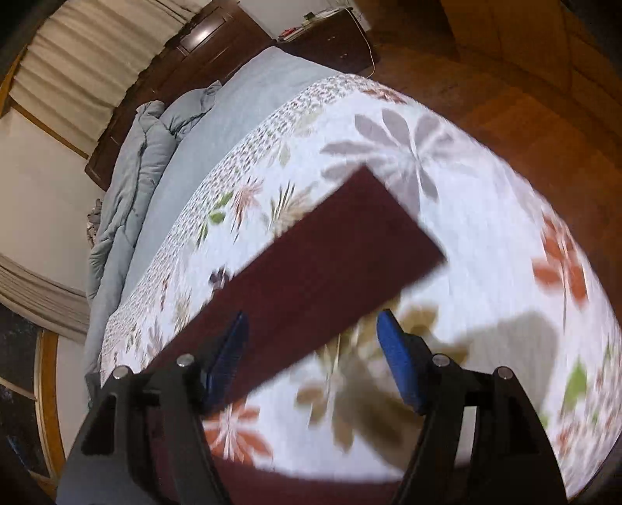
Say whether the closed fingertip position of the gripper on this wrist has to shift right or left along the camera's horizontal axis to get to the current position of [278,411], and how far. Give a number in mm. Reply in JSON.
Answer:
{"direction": "left", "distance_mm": 33}

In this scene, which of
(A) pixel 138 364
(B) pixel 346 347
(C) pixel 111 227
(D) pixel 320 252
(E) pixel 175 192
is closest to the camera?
(B) pixel 346 347

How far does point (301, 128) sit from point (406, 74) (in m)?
1.173

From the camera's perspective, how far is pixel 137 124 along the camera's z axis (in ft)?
3.194

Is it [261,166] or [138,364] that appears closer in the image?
[261,166]

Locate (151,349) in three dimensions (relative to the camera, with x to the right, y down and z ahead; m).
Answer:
(-0.390, 0.228, 0.453)

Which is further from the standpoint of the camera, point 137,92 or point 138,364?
point 137,92

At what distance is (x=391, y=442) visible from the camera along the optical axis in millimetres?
126

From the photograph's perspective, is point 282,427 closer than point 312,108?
Yes

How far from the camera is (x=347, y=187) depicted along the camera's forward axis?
0.794ft

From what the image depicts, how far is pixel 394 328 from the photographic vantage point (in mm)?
97

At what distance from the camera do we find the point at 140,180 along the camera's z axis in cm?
92.5

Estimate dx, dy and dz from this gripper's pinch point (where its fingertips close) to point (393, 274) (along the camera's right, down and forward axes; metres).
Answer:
(0.063, -0.021, 0.050)

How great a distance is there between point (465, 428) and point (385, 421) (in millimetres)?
61

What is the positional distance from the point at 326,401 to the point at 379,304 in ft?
0.298

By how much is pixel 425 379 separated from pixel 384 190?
184 mm

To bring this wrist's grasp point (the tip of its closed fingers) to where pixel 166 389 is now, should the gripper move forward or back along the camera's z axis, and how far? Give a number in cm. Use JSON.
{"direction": "back", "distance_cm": 7.0}

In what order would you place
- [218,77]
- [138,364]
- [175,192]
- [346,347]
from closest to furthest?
[346,347], [138,364], [175,192], [218,77]

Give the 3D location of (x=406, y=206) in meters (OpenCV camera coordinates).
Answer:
(0.083, -0.044, 0.196)

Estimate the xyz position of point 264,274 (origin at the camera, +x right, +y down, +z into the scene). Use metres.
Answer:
(-0.052, 0.021, 0.264)

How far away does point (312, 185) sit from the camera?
0.901ft

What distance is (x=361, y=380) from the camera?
161mm

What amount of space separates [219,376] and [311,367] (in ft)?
0.428

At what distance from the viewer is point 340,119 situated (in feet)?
0.971

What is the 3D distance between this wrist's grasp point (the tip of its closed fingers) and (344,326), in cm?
6.6

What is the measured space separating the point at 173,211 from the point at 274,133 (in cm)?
47.9

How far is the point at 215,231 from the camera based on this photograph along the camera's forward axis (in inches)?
15.25
